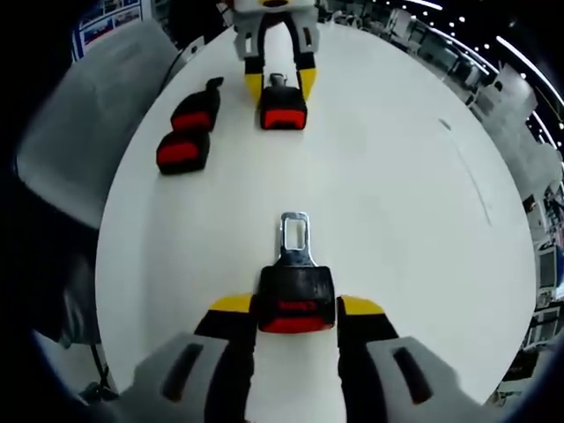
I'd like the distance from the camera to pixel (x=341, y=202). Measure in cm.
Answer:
17.0 cm
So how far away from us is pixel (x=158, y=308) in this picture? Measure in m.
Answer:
0.115 m
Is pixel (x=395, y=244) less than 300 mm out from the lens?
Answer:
Yes
